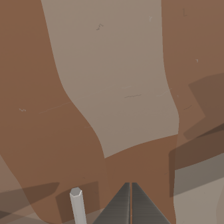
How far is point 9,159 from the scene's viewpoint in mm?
100

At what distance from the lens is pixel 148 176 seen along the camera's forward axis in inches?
5.26

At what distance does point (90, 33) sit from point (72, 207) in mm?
92

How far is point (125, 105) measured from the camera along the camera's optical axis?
0.099 m

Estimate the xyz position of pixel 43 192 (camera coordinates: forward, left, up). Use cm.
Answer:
(11.8, 3.1, -3.7)

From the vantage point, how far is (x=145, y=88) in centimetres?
9.6

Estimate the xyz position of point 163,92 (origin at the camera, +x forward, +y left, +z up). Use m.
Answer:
(0.100, -0.021, 0.008)

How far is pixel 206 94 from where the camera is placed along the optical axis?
4.21 inches

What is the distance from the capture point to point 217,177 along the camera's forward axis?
156mm

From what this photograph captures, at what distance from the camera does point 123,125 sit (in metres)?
0.105

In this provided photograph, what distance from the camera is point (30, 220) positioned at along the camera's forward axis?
129 mm

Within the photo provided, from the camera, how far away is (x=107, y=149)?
0.366 ft

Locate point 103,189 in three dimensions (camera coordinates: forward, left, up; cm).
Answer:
(13.0, 0.4, -4.0)
